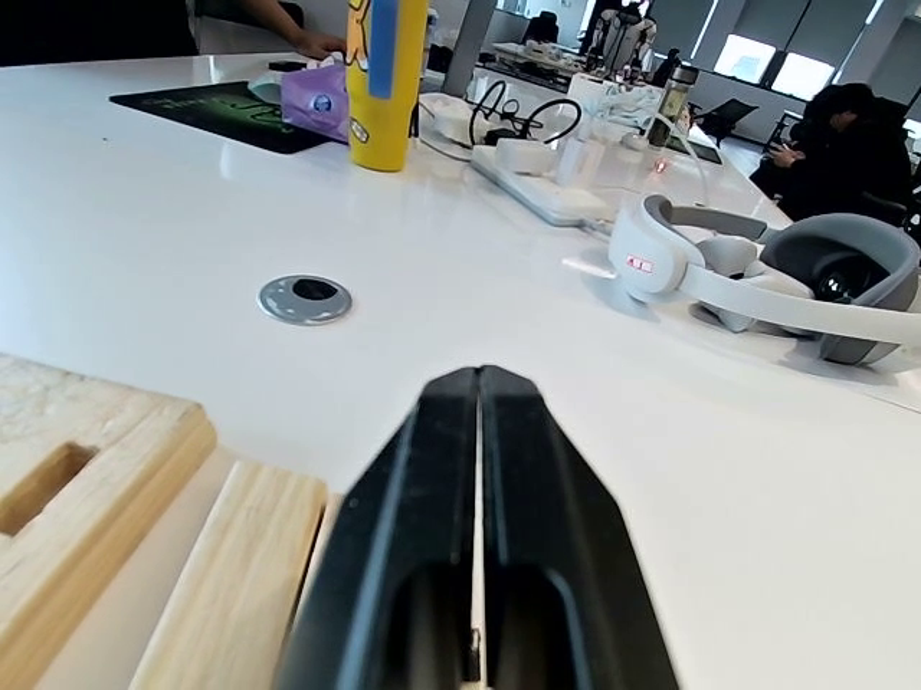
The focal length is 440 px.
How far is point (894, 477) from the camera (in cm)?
28.4
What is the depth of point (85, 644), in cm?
12.9
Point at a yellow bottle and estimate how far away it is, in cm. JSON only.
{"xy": [384, 28], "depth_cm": 42.0}
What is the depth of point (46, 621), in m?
0.119
